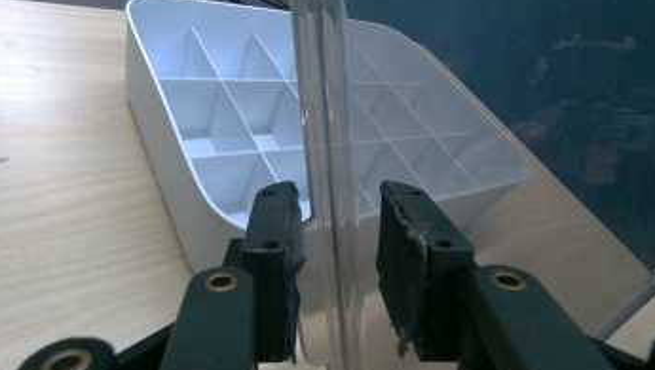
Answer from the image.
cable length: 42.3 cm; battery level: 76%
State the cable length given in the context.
42.3 cm
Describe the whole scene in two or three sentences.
Two black gripper jaws with worn, ragged pads reach in from the bottom of the view, on either side of a clear upright edge. Behind them, a white box split into square compartments sits on a pale wood-grain surface. The background at the upper right is dark blue with faint reflections.
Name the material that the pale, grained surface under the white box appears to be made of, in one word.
Wood
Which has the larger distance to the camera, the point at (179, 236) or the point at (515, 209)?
point at (179, 236)
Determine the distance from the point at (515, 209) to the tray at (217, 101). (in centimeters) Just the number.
22.5
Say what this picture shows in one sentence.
A black two-jawed gripper is positioned around the edge of a clear panel, with a white divided box on a light wooden surface behind it.
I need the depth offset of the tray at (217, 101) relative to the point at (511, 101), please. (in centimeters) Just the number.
13.4
